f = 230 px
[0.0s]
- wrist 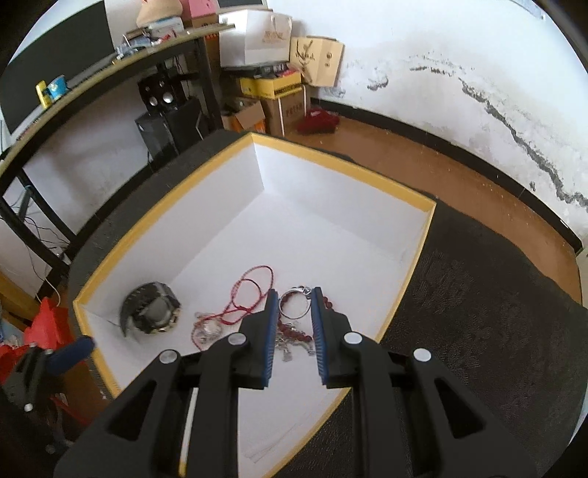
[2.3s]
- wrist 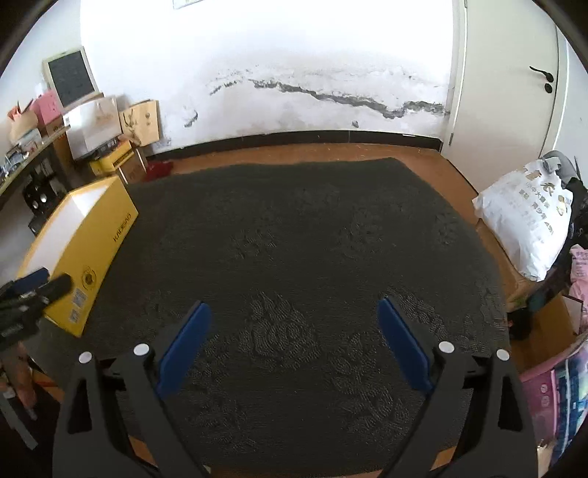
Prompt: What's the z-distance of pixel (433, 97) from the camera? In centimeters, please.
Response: about 121.2 centimeters

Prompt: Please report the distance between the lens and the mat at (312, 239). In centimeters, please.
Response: about 34.1 centimeters

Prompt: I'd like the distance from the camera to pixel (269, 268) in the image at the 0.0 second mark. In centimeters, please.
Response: about 27.7 centimeters

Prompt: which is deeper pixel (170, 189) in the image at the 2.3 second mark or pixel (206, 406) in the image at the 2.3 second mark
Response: pixel (170, 189) in the image at the 2.3 second mark

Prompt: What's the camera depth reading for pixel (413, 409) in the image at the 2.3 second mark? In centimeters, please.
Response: about 16.5 centimeters

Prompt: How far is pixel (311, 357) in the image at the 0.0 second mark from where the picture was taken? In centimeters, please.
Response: about 21.5 centimeters

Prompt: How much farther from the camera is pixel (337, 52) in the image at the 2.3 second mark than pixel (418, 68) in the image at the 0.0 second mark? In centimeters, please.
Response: 20.2 centimeters

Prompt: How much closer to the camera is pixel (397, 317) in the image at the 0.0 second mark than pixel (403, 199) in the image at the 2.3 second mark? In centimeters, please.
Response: 16.2 centimeters

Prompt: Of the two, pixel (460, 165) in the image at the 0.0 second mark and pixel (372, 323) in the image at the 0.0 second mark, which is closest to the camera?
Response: pixel (372, 323) in the image at the 0.0 second mark

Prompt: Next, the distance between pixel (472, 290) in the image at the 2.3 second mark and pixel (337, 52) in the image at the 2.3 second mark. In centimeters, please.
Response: about 153.4 centimeters

